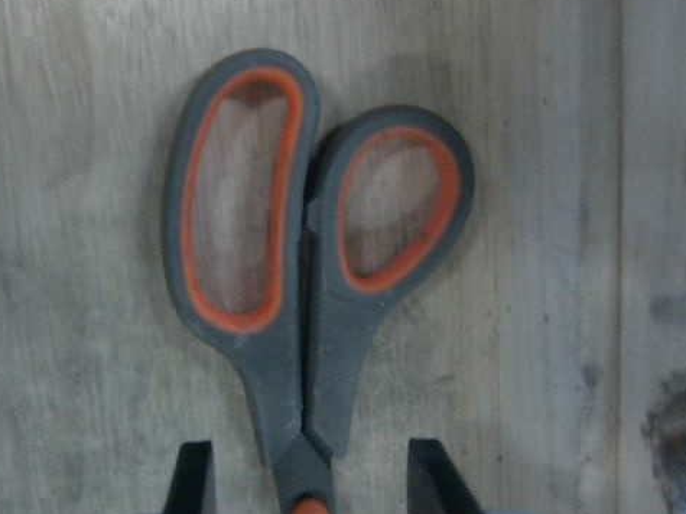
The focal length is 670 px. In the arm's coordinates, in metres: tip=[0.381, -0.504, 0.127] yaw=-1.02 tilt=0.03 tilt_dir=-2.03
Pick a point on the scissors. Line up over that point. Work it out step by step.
Scissors: pixel (285, 370)
Where the gripper would land: (305, 447)
Gap right in the image ≈ -0.005 m
Gap up in the image ≈ 0.022 m
Image right, in the arm's axes = (cos(yaw), sin(yaw)) = (cos(-1.02), sin(-1.02)) = (0.523, -0.852)
Image up, in the arm's axes = (-sin(yaw), cos(yaw)) = (0.852, 0.523)
Move = gap right × image right + gap up × image up = -0.005 × (0.523, -0.852) + 0.022 × (0.852, 0.523) = (0.016, 0.016) m
Goal = tip + move = (0.381, -0.504) + (0.016, 0.016) = (0.397, -0.488) m
Length of the move = √(0.016² + 0.016²) = 0.023 m
Lined up before moving (within 0.02 m)? 0.023 ≥ 0.02, so no
